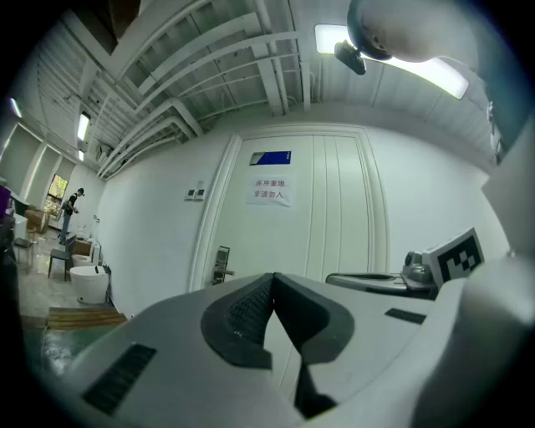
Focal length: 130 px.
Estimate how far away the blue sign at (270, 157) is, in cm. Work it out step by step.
True size: about 28.2 cm
Endpoints: (250, 159), (290, 157)
Apparent size = sqrt((290 - 250)^2 + (159 - 157)^2) = 40 px
Distance from the camera = focal length * true size / apparent size = 130 * 28.2 / 40 = 91.7 cm
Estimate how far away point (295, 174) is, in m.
0.750
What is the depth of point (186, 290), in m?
0.654
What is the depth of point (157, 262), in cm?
78.3
